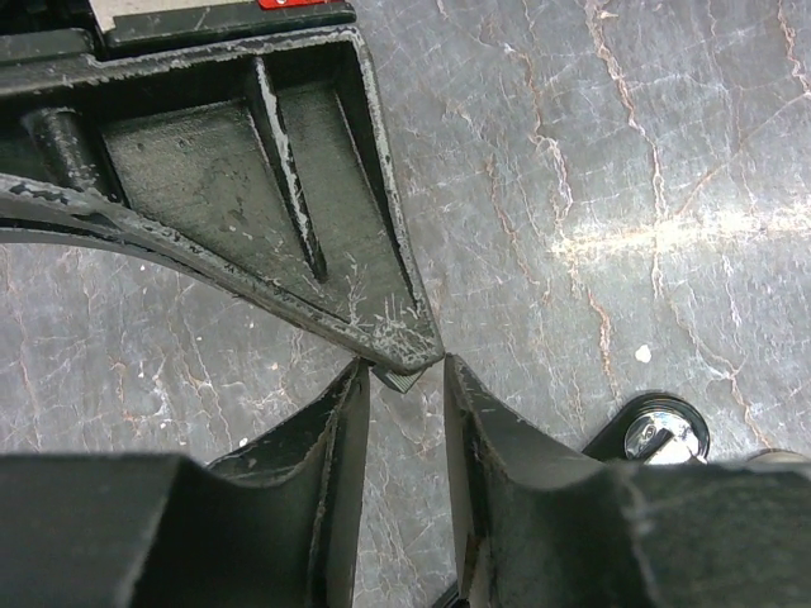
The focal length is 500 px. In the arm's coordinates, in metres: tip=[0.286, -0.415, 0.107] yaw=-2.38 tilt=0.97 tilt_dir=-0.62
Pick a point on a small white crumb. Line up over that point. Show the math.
Small white crumb: pixel (643, 355)
Where the gripper would land: (405, 370)
Error right in the image ~ 0.082 m
Error up in the image ~ 0.001 m
Image right, in the arm's axes = (cos(yaw), sin(yaw)) = (cos(-2.38), sin(-2.38)) = (-0.724, -0.690)
Image up, in the arm's axes = (-sin(yaw), cos(yaw)) = (0.690, -0.724)
Move = error right * image right + error up * image up = 0.082 * (-0.724, -0.690) + 0.001 * (0.690, -0.724) = (-0.059, -0.057) m
Target = tip + move = (0.286, -0.415) + (-0.059, -0.057) = (0.227, -0.472) m
Length of the move = sqrt((-0.059)**2 + (-0.057)**2) = 0.082 m
Lined up to begin with (within 0.02 m)? 0.082 >= 0.02, so no
